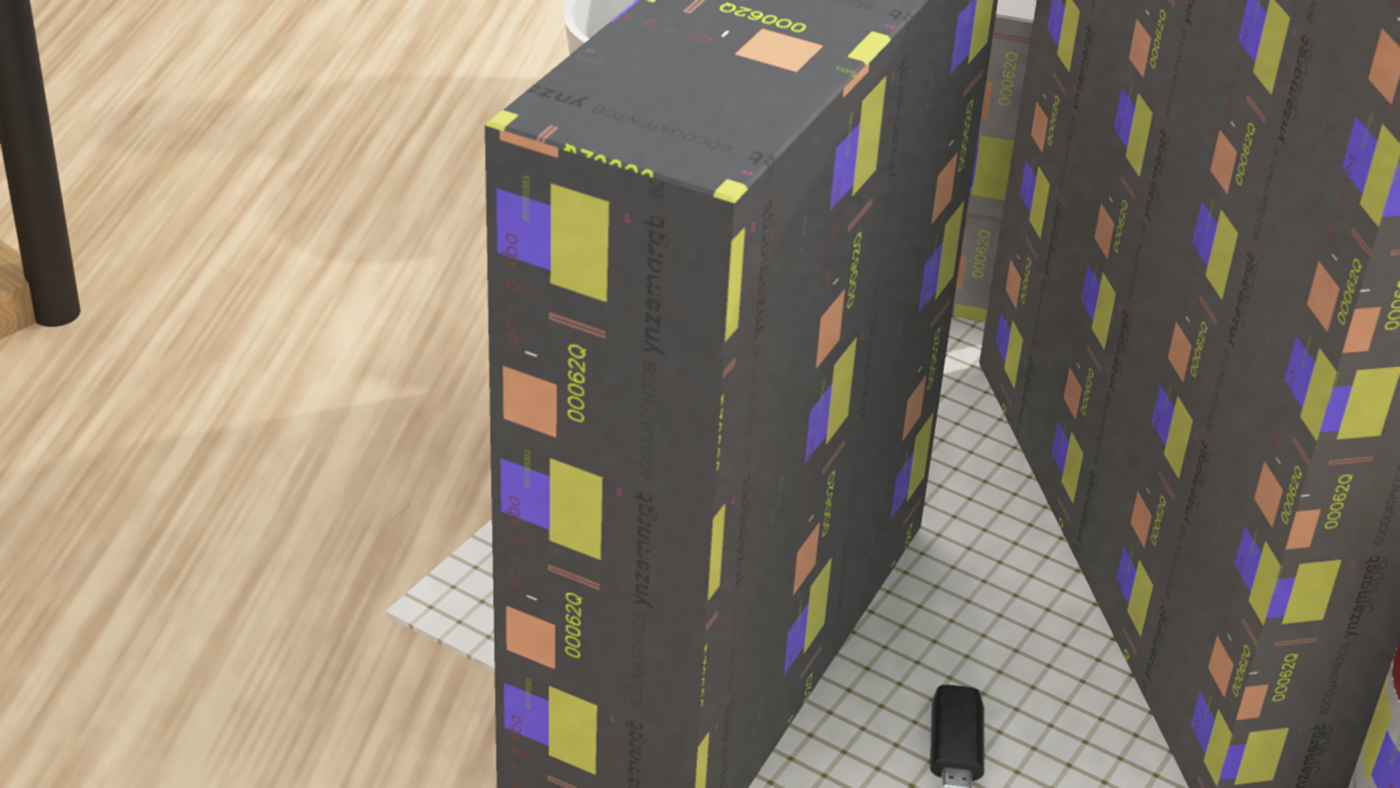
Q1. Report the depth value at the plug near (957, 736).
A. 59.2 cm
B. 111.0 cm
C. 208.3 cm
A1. A

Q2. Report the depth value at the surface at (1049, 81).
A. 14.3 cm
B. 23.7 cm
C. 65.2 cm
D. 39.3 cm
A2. C

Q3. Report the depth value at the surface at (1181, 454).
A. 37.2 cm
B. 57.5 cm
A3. B

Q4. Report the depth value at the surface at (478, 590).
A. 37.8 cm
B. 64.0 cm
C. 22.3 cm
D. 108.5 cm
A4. B

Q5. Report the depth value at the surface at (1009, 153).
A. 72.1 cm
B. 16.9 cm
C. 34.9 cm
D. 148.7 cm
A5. A

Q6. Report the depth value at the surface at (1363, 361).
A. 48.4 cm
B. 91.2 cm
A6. A

